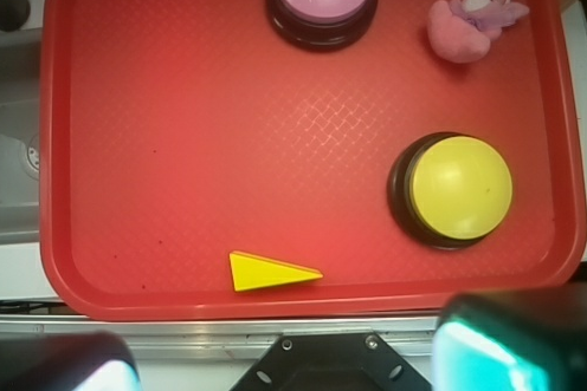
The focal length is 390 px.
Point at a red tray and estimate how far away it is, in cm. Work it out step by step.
Location: (169, 164)
Opposite edges: (41, 128), (575, 114)
Span in pixels = √((575 - 41)² + (128 - 114)²) = 534 px
Actual span ≈ 42.4 cm
Depth = focal length × actual span / span in pixels = 390 × 42.4 / 534 = 31.0 cm
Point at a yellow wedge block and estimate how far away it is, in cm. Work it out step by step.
Location: (269, 271)
Opposite edges: (231, 271), (318, 271)
Span in pixels = 318 - 231 = 87 px
Actual span ≈ 6.5 cm
Depth = focal length × actual span / span in pixels = 390 × 6.5 / 87 = 29.1 cm
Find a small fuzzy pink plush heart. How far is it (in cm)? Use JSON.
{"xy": [460, 33], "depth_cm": 28.1}
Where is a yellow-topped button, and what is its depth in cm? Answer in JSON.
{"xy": [455, 191], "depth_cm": 26.8}
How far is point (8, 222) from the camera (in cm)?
31.2
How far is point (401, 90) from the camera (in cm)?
31.2
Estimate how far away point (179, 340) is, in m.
0.303
